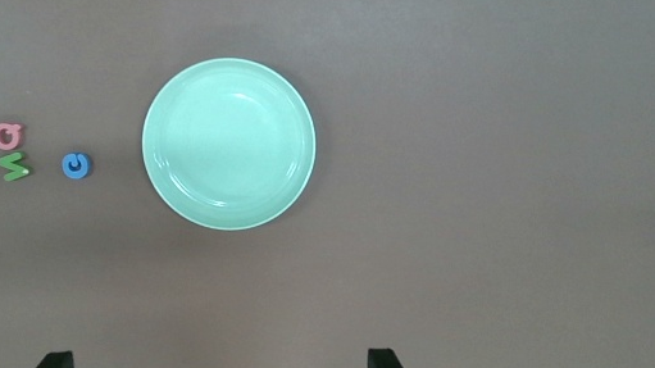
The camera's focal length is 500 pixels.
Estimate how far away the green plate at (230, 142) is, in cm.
57.0
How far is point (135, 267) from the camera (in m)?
0.624
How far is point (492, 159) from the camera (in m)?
0.584
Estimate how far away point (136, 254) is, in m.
0.620
